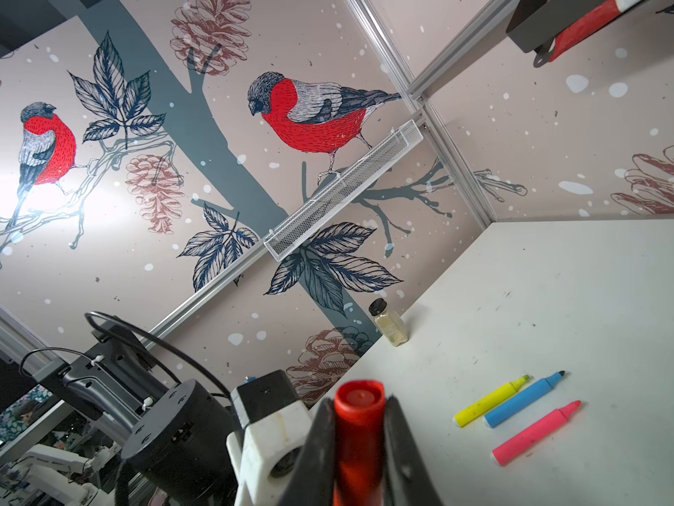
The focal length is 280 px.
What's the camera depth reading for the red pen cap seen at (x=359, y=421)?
7.9 cm
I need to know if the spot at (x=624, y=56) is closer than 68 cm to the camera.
Yes
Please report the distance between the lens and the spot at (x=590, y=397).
31.7 cm
